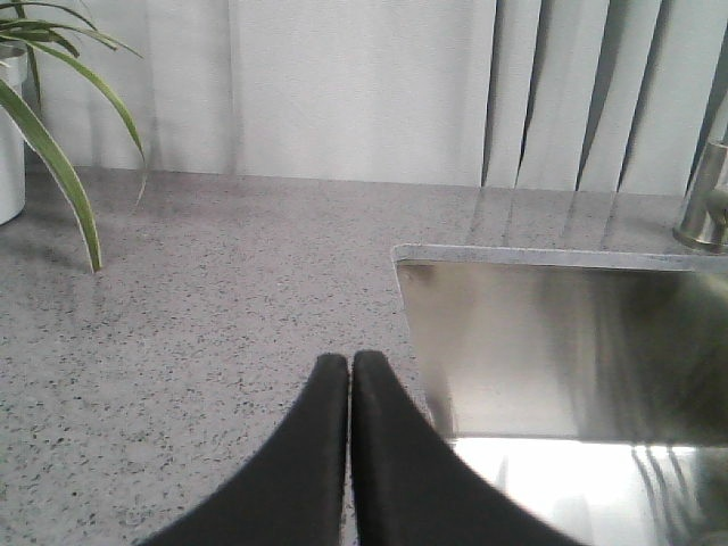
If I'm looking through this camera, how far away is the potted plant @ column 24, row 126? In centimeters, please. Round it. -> 37 cm
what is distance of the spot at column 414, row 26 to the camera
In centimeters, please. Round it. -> 59 cm
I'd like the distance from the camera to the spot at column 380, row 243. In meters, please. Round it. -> 0.49 m
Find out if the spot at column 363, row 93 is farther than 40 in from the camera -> No
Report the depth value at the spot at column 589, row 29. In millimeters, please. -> 584 mm
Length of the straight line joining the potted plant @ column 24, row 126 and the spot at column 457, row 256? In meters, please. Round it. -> 0.34 m
